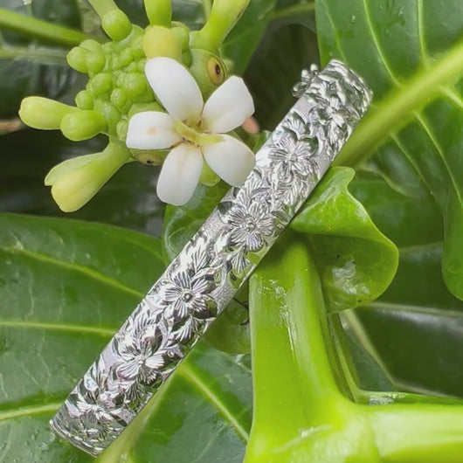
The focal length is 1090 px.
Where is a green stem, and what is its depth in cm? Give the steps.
Position in the image: (287, 352)
Opposite edges: (282, 460), (291, 242)
Apparent size = √((291 − 282)² + (460 − 242)²) = 218 px
True size ≈ 2.9 cm
Distance from the camera = focal length × true size ÷ apparent size = 1090 × 2.9 ÷ 218 = 14.5 cm
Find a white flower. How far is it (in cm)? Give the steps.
Position in the image: (192, 130)
Opposite edges: (168, 58), (231, 184)
Apparent size = √((231 − 168)² + (184 − 58)²) = 141 px
True size ≈ 1.9 cm
Distance from the camera = focal length × true size ÷ apparent size = 1090 × 1.9 ÷ 141 = 14.7 cm
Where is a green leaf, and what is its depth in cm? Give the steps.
Position in the image: (345, 244)
Opposite edges: (322, 179), (366, 301)
Apparent size = √((366 − 322)² + (301 − 179)²) = 130 px
True size ≈ 1.9 cm
Distance from the camera = focal length × true size ÷ apparent size = 1090 × 1.9 ÷ 130 = 15.9 cm
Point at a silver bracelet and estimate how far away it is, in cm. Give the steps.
Position in the image: (215, 260)
Opposite edges: (75, 445), (355, 75)
Apparent size = √((355 − 75)² + (445 − 75)²) = 464 px
True size ≈ 6.4 cm
Distance from the camera = focal length × true size ÷ apparent size = 1090 × 6.4 ÷ 464 = 15.0 cm
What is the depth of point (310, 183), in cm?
15.1
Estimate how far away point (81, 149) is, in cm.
22.9
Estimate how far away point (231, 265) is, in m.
0.148
